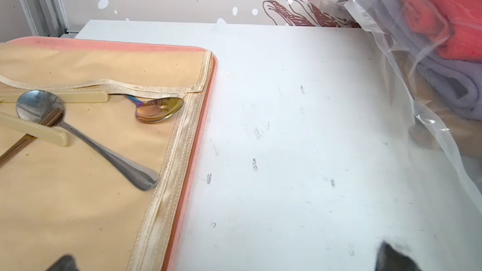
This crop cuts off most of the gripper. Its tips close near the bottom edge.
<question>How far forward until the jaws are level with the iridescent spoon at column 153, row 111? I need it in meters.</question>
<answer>0.194 meters</answer>
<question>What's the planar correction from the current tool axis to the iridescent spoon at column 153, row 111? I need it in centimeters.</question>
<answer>left: 7.3 centimeters, then down: 6.2 centimeters</answer>
